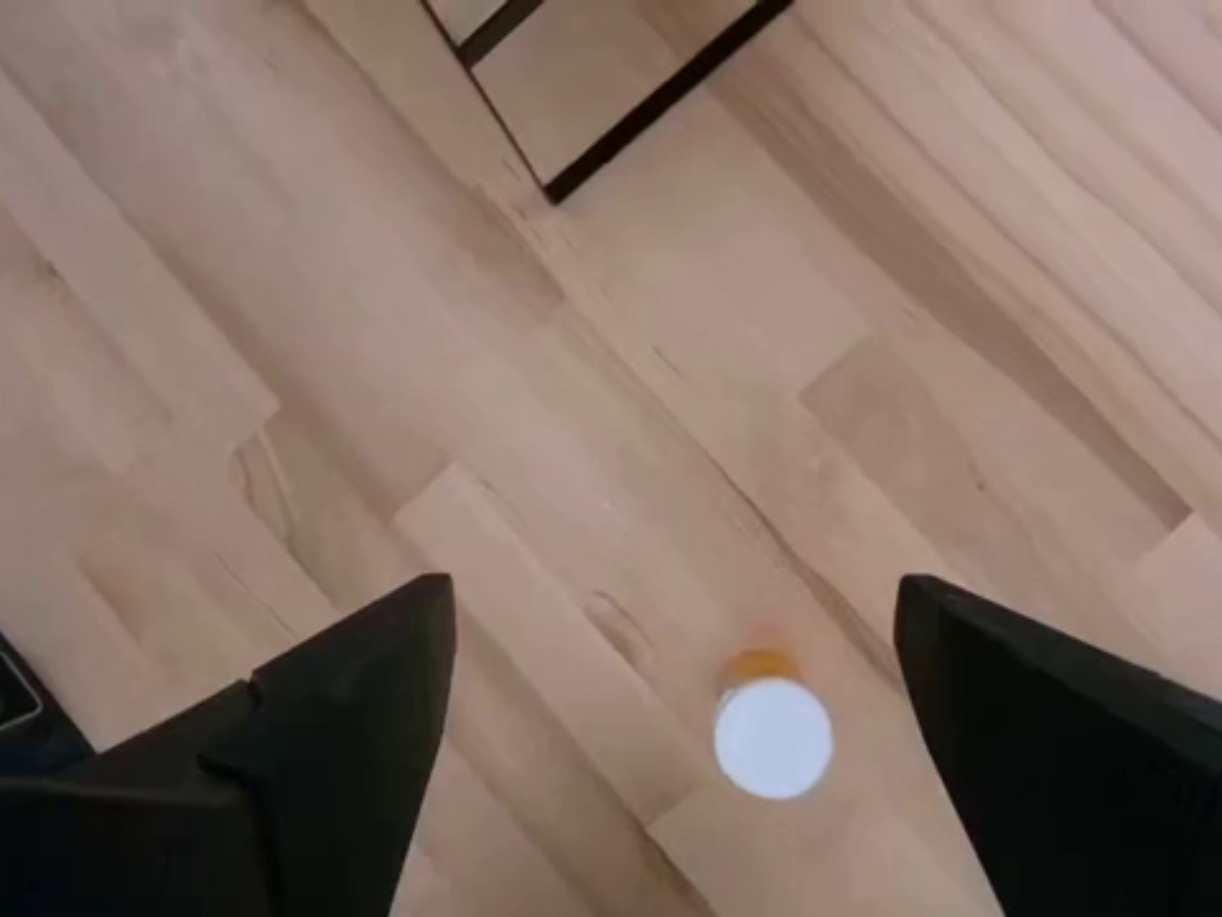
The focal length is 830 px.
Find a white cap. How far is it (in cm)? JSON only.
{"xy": [775, 734], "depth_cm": 31.2}
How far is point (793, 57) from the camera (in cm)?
37.5
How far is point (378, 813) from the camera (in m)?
0.080
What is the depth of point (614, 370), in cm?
38.7
